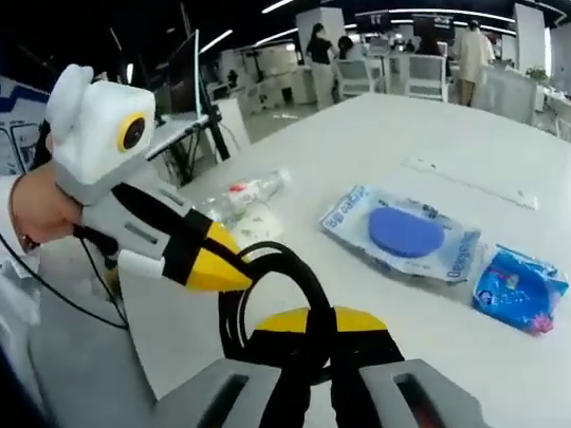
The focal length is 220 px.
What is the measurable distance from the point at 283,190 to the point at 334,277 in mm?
220

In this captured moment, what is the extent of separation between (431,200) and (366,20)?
360.1 centimetres

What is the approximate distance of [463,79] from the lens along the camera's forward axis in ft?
4.970

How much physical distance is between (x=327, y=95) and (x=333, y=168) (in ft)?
10.753

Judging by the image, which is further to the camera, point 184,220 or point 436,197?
point 436,197

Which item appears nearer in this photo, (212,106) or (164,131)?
(164,131)

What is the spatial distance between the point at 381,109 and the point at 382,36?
2.972 meters

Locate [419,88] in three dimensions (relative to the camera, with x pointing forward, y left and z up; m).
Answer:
(1.829, -1.412, 1.382)

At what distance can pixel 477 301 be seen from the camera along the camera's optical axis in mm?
160

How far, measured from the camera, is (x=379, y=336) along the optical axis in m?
0.074

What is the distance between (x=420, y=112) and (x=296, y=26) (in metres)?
5.328

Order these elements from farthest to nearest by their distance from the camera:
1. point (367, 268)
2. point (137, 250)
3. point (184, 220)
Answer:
1. point (367, 268)
2. point (184, 220)
3. point (137, 250)

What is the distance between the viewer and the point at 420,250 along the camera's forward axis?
9.09 inches

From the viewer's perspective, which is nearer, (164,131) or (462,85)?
(164,131)

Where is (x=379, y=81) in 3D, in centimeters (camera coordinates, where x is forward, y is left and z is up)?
(259.3, -128.4, 190.4)

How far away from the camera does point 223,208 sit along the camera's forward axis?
1.201 feet

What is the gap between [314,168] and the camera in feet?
1.537

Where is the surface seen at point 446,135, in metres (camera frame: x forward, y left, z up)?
(0.451, -0.419, 0.208)

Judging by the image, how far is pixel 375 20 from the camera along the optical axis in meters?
2.153

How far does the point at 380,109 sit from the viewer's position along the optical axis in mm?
701

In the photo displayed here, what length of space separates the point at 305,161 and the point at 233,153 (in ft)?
5.484

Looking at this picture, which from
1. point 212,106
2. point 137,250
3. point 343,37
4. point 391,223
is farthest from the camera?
point 343,37

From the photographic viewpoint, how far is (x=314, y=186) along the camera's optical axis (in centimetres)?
41.7
